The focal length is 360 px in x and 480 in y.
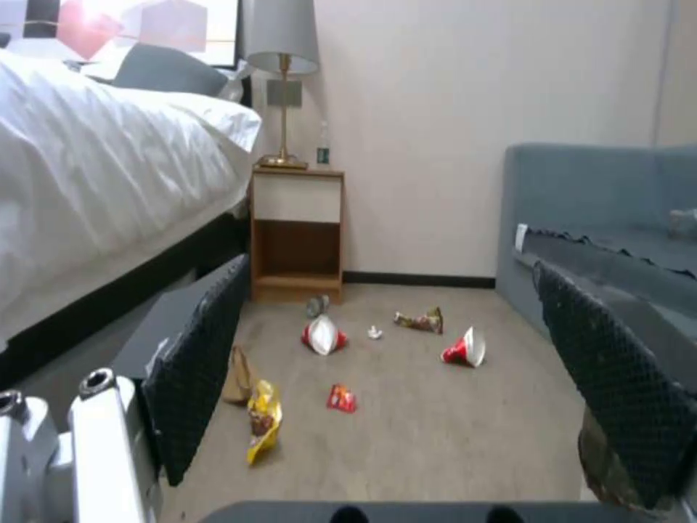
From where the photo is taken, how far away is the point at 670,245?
42.36 inches

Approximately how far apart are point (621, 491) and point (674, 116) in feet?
6.12

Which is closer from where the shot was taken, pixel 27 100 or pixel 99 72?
pixel 27 100

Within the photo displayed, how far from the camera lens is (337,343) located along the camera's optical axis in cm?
113.0

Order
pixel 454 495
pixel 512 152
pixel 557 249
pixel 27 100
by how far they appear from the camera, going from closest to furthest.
pixel 27 100, pixel 454 495, pixel 557 249, pixel 512 152

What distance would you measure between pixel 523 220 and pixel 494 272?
0.904 feet

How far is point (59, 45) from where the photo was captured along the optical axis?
4.821 feet

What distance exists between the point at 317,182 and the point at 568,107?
123.6cm

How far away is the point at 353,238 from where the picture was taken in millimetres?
1739

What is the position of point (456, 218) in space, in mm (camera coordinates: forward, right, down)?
(1738, 524, -179)

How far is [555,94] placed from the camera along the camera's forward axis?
164.9 cm

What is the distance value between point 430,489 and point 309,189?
3.173ft

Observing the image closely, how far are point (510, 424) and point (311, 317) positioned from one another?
73.7 centimetres

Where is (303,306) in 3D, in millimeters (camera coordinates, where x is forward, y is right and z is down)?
(1433, -183, 121)

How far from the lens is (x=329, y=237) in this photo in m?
1.66

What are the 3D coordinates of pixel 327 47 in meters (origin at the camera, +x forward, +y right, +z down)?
(1.599, -0.097, -0.747)

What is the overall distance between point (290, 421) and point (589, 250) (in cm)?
91.8

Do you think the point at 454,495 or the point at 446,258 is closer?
the point at 454,495

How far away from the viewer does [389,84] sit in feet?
5.33

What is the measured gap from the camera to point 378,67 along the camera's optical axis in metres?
1.61

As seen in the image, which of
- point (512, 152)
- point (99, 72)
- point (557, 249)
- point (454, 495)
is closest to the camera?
point (454, 495)

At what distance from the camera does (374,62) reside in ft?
5.28

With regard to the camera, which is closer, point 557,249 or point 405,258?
point 557,249
